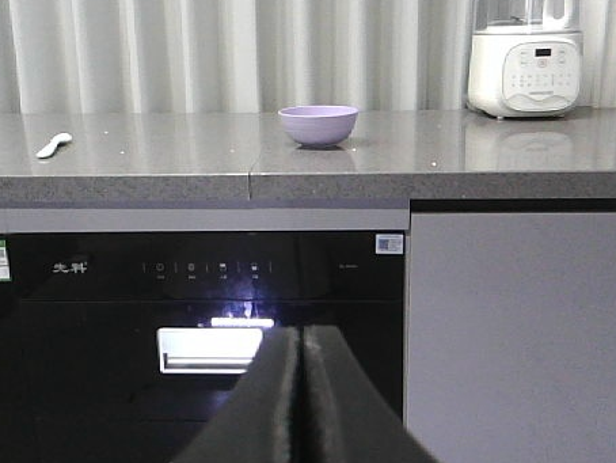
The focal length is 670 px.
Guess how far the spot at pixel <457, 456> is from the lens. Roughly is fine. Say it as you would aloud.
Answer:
One hundred six centimetres
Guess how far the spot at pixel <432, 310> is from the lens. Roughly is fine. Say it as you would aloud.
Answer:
Ninety-nine centimetres
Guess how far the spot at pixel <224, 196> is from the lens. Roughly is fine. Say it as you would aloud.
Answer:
Ninety-four centimetres
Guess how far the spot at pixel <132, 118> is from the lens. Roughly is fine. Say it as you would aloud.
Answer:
One hundred forty-four centimetres
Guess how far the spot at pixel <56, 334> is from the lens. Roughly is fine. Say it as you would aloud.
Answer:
One hundred three centimetres
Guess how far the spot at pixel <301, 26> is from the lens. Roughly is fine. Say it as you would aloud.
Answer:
One hundred forty-seven centimetres
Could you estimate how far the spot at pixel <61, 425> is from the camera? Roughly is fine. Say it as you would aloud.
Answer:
One hundred eight centimetres
